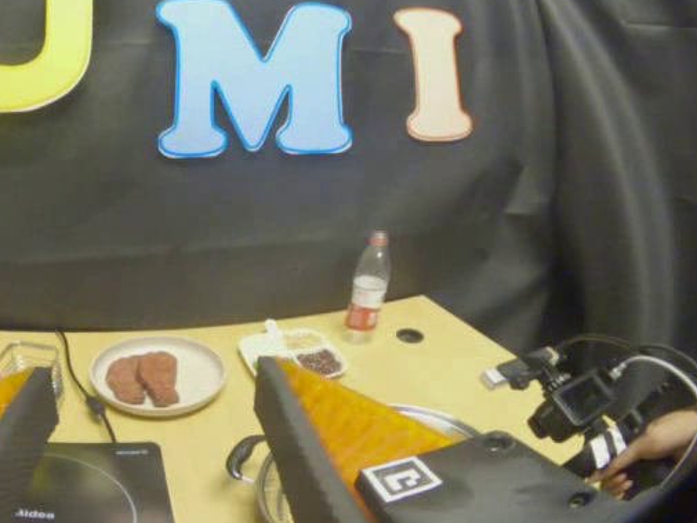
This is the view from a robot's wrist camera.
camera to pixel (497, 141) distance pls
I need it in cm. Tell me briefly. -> 105.0 cm.
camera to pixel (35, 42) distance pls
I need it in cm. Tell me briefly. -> 49.4 cm.
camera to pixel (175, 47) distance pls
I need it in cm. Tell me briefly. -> 61.7 cm.
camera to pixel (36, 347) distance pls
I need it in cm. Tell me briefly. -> 59.0 cm.
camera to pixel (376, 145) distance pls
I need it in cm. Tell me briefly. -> 88.3 cm.
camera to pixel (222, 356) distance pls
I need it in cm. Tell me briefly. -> 78.8 cm.
